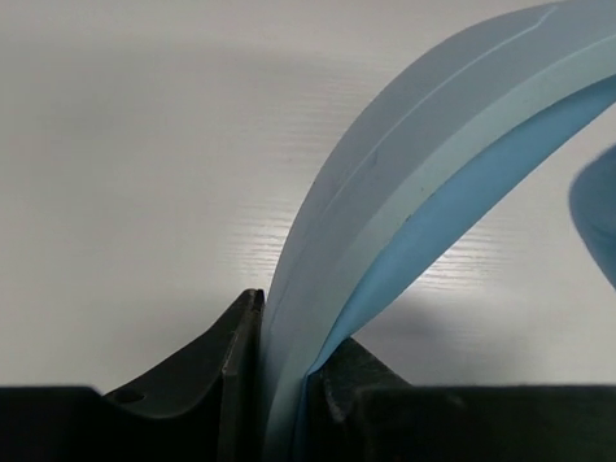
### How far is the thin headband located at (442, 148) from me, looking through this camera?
Close to 8.1 centimeters.

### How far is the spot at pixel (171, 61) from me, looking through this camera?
Close to 30.1 centimeters.

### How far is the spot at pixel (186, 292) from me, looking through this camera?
Close to 26.7 centimeters.

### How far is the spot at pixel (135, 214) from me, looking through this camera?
Close to 27.3 centimeters.

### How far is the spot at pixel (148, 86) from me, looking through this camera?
Close to 29.4 centimeters.

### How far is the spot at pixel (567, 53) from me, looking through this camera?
Close to 8.1 centimeters.

